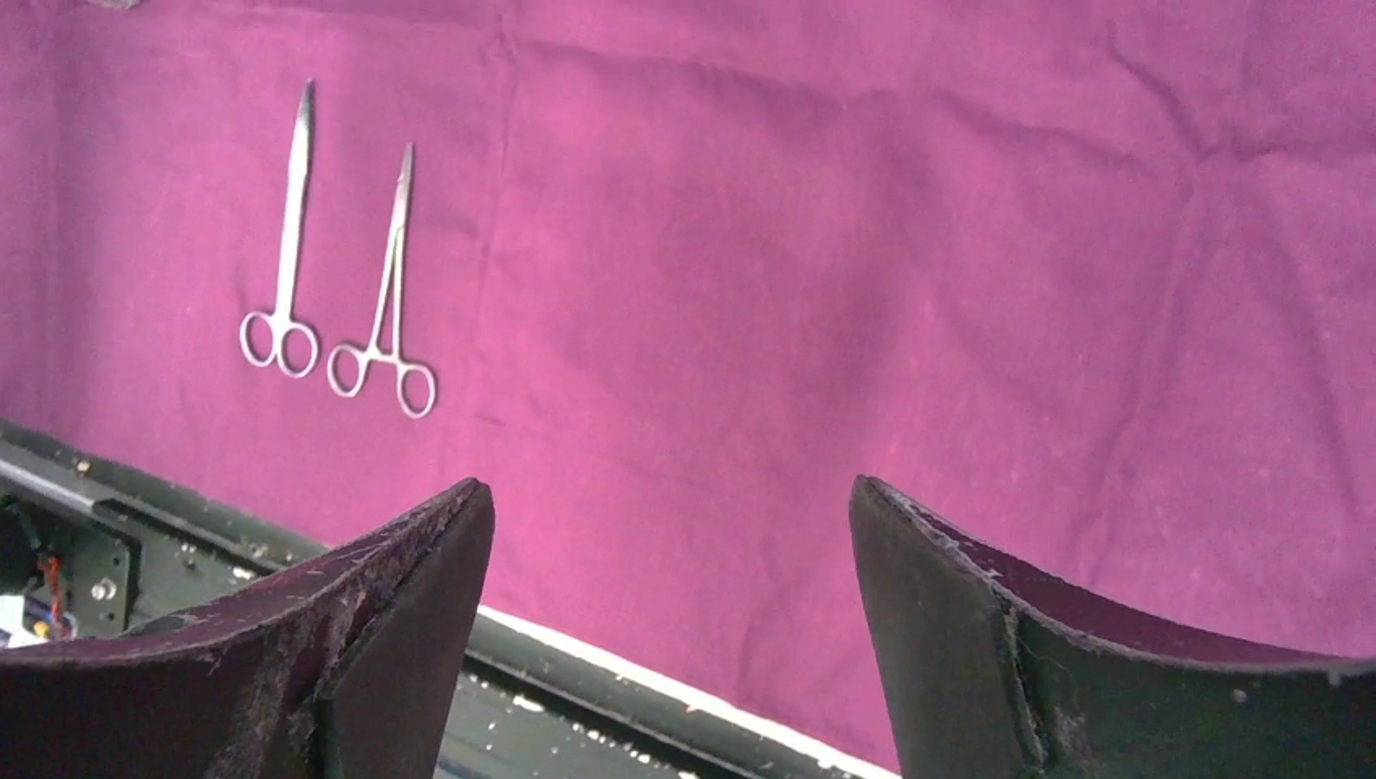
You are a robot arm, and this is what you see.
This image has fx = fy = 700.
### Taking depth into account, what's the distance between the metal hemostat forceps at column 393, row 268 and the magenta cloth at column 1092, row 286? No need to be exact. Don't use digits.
Thirteen inches.

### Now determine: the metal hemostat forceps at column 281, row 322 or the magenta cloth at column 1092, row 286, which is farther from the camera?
The metal hemostat forceps.

